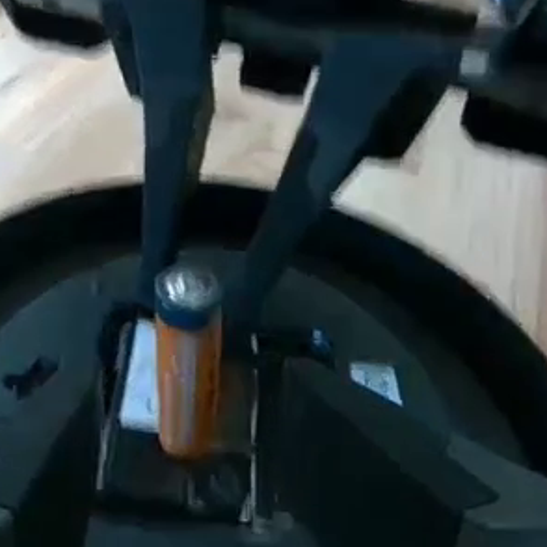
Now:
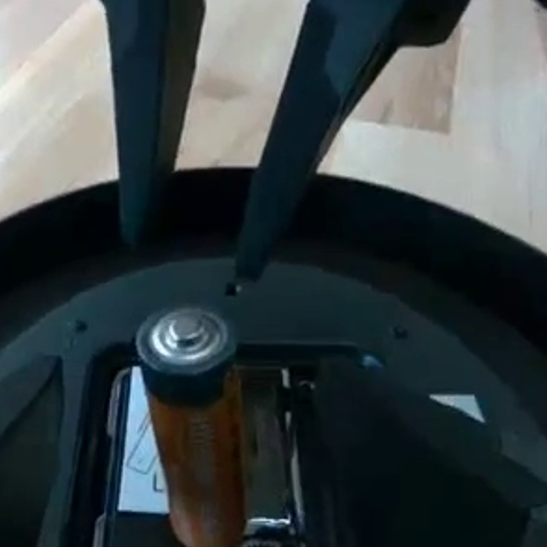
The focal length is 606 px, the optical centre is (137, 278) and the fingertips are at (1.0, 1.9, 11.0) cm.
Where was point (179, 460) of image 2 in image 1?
[172, 372]
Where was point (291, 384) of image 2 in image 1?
[258, 350]
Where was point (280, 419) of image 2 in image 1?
[248, 372]
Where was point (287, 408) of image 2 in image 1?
[254, 366]
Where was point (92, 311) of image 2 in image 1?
[106, 278]
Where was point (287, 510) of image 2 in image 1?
[245, 436]
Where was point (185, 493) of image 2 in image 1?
[172, 402]
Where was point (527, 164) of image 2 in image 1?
[477, 205]
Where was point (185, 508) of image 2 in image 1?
[170, 416]
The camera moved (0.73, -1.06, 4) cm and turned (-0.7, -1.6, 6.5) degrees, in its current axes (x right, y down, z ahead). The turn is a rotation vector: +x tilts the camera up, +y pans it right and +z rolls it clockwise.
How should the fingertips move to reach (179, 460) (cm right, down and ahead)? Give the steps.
Same point in image 1: (172, 372)
Lens distortion: small
With the camera's turn undone = (172, 372) rotated by (0.7, 1.6, -6.5) degrees = (199, 359)
Shift in y = 359 - 460 = -101 px
Pixels from centre = 359 - 278 = 81 px
Depth = (focal length * move down - pixels from centre * move ahead) / shift = (606 * (-1.06) - 81 * 4) / (-101) = (-642.36 - 324) / (-101) = -966.36 / (-101) = 9.6 cm
Right of the camera = (x - centre x) * depth / focal length = (179 - 137) * 9.6 / 606 = 0.7 cm
Down from the camera = (y - centre y) * depth / focal length = (460 - 278) * 9.6 / 606 = 2.9 cm
From the fingertips = (right, down, depth) - fingertips = (0.7, 2.9, 9.6) - (1.0, 1.9, 11.0) = (-0.3, 1.0, -1.4) cm
Would the fingertips close on that exact spot? yes
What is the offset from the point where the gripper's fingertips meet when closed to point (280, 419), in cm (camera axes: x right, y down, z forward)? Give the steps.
Same point in image 1: (248, 372)
Lens distortion: small
With the camera's turn undone = (248, 372) rotated by (0.7, 1.6, -6.5) degrees = (275, 351)
Shift in y = 351 - 419 = -68 px
Pixels from centre = 351 - 278 = 73 px
Depth = (focal length * move down - pixels from centre * move ahead) / shift = (606 * (-1.06) - 73 * 4) / (-68) = (-642.36 - 292) / (-68) = -934.36 / (-68) = 13.7 cm
Right of the camera = (x - centre x) * depth / focal length = (280 - 137) * 13.7 / 606 = 3.2 cm
Down from the camera = (y - centre y) * depth / focal length = (419 - 278) * 13.7 / 606 = 3.2 cm
From the fingertips = (right, down, depth) - fingertips = (3.2, 3.2, 13.7) - (1.0, 1.9, 11.0) = (2.2, 1.3, 2.7) cm
Would the fingertips close on that exact spot? no
